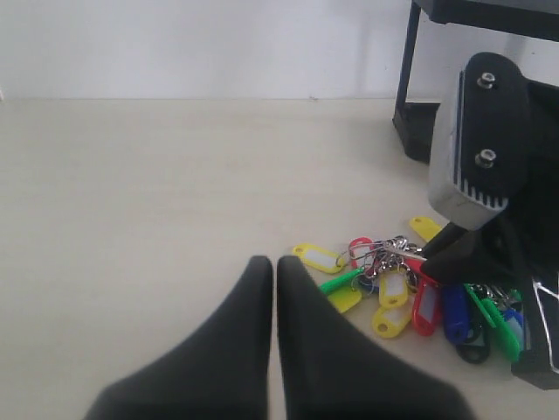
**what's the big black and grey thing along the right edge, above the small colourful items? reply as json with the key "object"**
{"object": "robot arm"}

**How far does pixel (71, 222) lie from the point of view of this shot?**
About 43.6 cm.

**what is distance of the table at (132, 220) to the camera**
About 43.9 cm.

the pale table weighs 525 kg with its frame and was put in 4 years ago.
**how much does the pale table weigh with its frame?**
it weighs 525 kg with its frame.

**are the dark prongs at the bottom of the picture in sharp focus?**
no, they look blurry.

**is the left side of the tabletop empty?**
yes, it's clear

